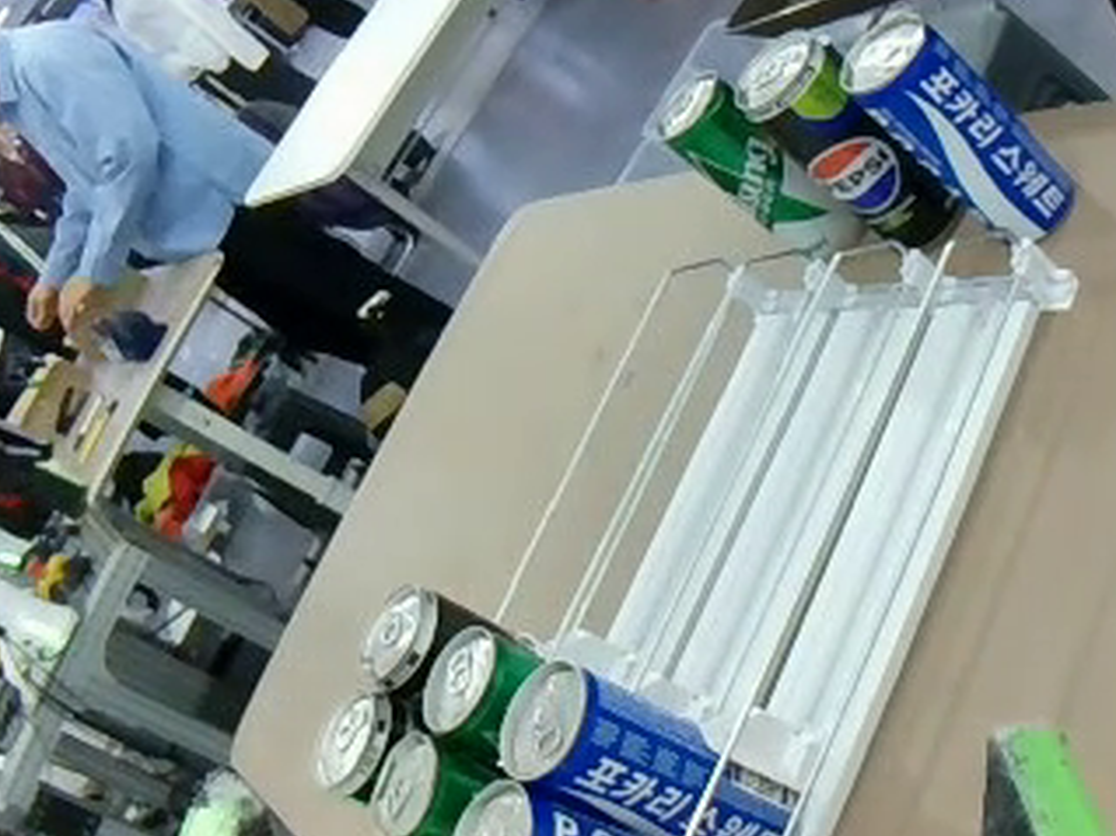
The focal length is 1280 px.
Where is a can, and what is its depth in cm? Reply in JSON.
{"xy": [911, 75], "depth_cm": 57.9}
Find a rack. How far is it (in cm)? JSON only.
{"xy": [757, 582], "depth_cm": 65.8}
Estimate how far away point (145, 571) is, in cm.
248.4
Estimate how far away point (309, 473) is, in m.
2.55
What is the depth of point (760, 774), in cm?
54.1
